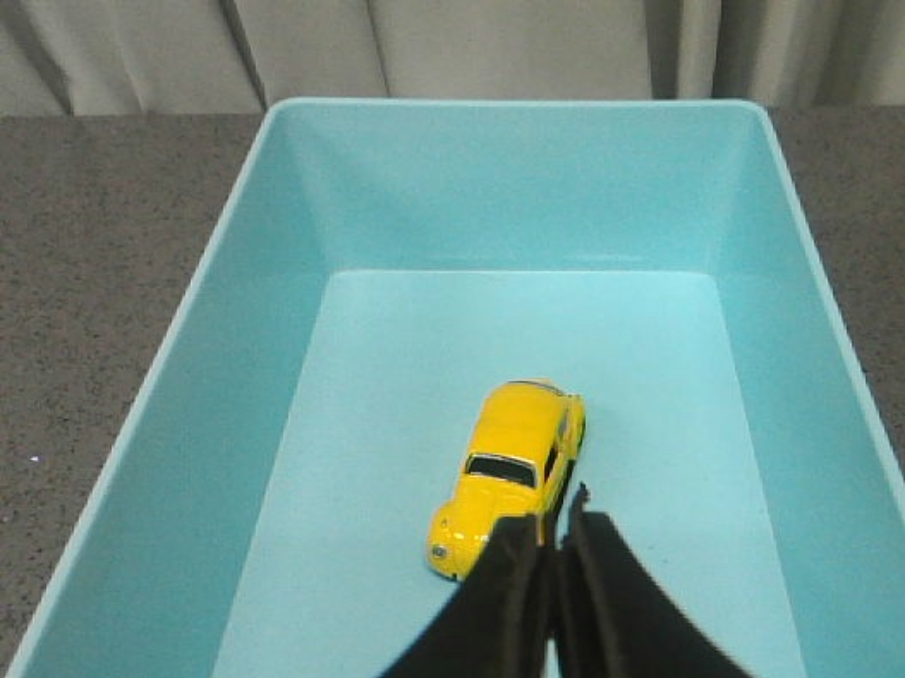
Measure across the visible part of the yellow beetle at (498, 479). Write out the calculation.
Physical span ≈ 4.3 cm
Edge pixels: (462, 463), (557, 505)
Span in pixels = √((557 − 462)² + (505 − 463)²) = 104 px
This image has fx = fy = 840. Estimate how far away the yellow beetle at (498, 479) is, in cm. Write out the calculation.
Depth = focal length × physical span ÷ span in pixels = 840 × 4.3 ÷ 104 = 34.7 cm
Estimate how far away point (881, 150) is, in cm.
58.3
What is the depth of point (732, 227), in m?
0.439
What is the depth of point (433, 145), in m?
0.419
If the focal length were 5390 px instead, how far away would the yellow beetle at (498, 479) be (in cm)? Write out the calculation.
Depth = focal length × physical span ÷ span in pixels = 5390 × 4.3 ÷ 104 = 222.9 cm
